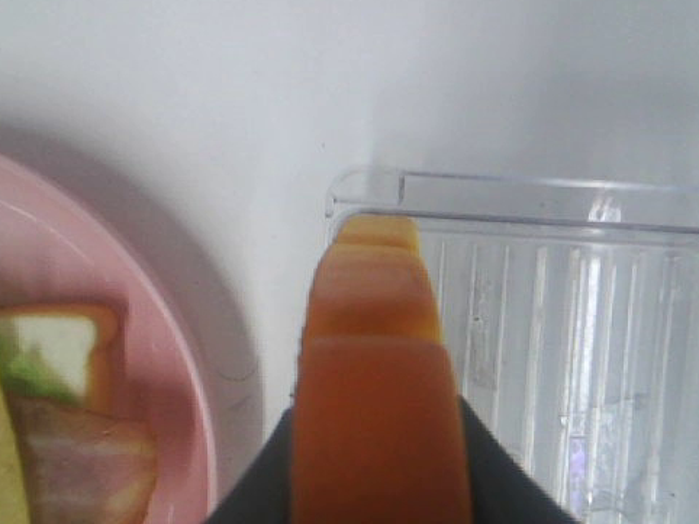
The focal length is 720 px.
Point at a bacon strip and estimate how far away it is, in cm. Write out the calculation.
Pixel: (89, 462)
Edges: (27, 490), (156, 466)
Apparent span = √((156 − 27)² + (490 − 466)²) = 131 px
True span ≈ 4.1 cm
Depth = focal length × true span ÷ apparent span = 720 × 4.1 ÷ 131 = 22.5 cm
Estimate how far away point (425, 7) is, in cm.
23.9
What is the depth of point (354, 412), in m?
0.09
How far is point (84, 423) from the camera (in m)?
0.22
